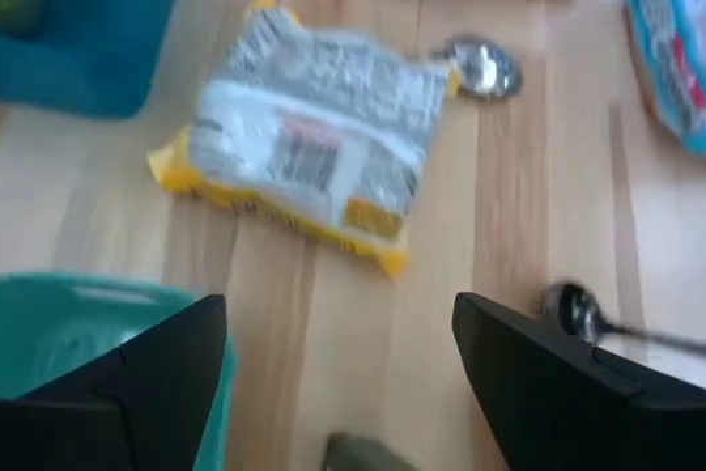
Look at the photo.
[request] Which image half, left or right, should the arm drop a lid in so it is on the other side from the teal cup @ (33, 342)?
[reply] right
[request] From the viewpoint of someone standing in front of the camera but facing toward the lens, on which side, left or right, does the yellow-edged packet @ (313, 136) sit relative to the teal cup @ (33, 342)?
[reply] left
